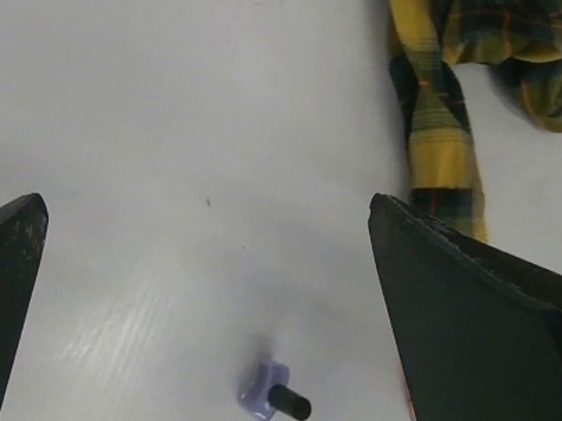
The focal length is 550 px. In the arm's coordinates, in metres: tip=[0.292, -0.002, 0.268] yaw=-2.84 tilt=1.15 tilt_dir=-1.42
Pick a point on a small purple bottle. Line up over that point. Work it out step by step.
Small purple bottle: at (267, 395)
Where the gripper would land: (97, 247)
Error right in the image ≈ 0.117 m
Error up in the image ≈ -0.100 m
Image right, in the arm's axes = (cos(yaw), sin(yaw)) = (cos(-2.84), sin(-2.84)) = (-0.955, -0.297)
Image up, in the arm's axes = (-sin(yaw), cos(yaw)) = (0.297, -0.955)
Move = error right × image right + error up × image up = 0.117 × (-0.955, -0.297) + (-0.100) × (0.297, -0.955) = (-0.141, 0.061) m
Target = tip + move = (0.292, -0.002) + (-0.141, 0.061) = (0.151, 0.059) m
Distance to move = √((-0.141)² + 0.061²) = 0.154 m
Lined up before moving (within 0.02 m)? 0.154 ≥ 0.02, so no
